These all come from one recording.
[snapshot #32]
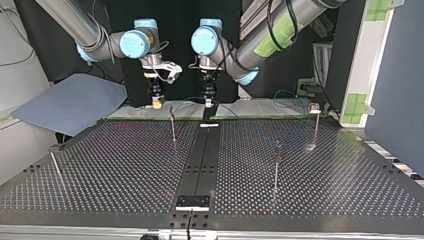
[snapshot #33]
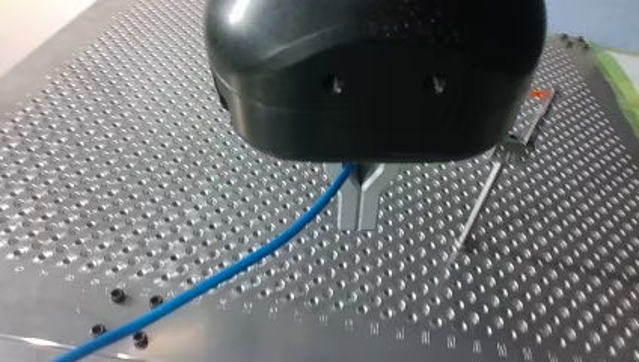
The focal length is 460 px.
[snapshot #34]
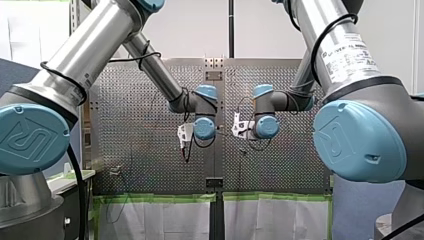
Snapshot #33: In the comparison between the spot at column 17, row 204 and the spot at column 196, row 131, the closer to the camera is the spot at column 17, row 204.
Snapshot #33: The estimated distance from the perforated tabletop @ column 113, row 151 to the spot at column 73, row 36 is 266 millimeters.
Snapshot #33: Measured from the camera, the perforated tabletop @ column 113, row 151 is 470 millimeters away.
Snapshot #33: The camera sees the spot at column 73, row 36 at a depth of 628 millimeters.
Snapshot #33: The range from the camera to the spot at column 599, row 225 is 473 millimeters.
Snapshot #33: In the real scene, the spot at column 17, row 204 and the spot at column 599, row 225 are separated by 559 millimeters, point to point.
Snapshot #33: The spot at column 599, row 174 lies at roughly 540 millimeters from the camera.
